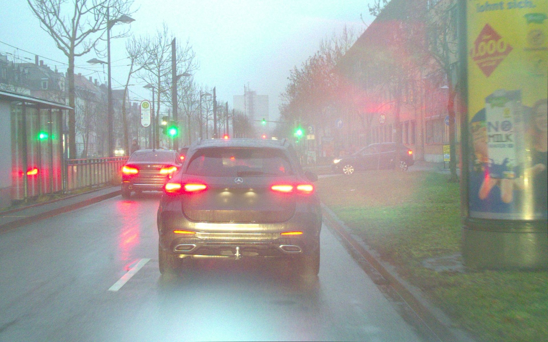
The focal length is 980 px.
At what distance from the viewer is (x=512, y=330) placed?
23.8 ft

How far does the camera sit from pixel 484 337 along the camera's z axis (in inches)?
279

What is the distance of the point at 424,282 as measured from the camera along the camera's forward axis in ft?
33.3

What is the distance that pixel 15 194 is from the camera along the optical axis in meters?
20.6

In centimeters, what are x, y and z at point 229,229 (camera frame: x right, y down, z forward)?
(-45, 65, 1030)

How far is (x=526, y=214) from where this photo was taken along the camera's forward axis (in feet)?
35.1

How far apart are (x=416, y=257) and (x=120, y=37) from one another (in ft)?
72.6

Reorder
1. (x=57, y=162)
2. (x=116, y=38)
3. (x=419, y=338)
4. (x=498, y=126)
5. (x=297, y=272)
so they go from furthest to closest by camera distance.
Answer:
1. (x=116, y=38)
2. (x=57, y=162)
3. (x=498, y=126)
4. (x=297, y=272)
5. (x=419, y=338)

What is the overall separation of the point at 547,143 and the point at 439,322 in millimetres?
3396

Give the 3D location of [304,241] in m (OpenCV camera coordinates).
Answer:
(0.35, 0.78, 10.36)

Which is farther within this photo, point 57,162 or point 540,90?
point 57,162

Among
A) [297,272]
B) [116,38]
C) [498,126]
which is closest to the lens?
[297,272]

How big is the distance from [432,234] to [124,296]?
6.34 meters

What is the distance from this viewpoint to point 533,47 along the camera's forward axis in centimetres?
1062

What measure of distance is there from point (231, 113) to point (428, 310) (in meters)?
2.99

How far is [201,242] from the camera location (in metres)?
10.3

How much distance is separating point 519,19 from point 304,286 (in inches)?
146

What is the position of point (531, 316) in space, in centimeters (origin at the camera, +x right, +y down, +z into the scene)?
(204, 116, 769)

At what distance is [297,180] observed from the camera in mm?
10334

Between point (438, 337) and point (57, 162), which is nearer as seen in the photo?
point (438, 337)

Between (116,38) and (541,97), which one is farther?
(116,38)

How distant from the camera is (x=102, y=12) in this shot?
2915 centimetres

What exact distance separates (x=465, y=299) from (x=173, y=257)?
318 cm
